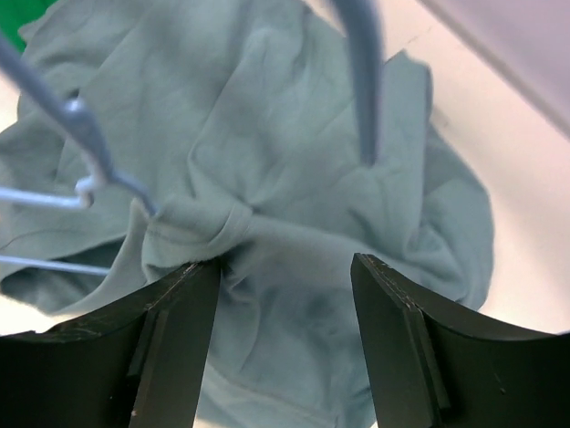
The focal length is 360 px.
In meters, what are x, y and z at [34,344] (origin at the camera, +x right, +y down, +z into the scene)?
(-0.031, 0.016, 0.043)

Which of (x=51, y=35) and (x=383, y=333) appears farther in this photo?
(x=51, y=35)

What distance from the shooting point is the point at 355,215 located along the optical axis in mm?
255

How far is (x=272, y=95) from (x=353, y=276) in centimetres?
19.5

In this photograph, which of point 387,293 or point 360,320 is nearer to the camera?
point 387,293

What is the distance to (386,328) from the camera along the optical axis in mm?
100

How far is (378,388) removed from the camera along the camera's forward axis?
0.365 feet

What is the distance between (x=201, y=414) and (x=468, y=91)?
0.364m

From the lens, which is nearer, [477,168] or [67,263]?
[67,263]

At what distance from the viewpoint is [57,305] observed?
24.0cm

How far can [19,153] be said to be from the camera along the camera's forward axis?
254 millimetres

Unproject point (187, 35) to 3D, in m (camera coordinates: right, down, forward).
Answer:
(-0.080, -0.146, 0.290)

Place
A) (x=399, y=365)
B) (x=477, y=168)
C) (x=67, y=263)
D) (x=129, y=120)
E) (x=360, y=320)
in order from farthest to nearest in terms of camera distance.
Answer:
(x=477, y=168) → (x=129, y=120) → (x=67, y=263) → (x=360, y=320) → (x=399, y=365)

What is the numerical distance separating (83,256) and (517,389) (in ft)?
0.863

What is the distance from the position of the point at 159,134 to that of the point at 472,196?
250mm

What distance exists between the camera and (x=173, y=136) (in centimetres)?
26.7

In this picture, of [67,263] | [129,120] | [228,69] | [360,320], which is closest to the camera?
[360,320]

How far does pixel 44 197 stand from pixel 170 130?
0.097m

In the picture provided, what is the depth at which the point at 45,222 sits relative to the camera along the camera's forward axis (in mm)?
241

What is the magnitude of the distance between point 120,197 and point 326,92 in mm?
177

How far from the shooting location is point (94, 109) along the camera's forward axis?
0.259 meters

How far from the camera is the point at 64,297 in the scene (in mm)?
242

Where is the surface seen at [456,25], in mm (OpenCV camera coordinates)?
(185, -204, 383)
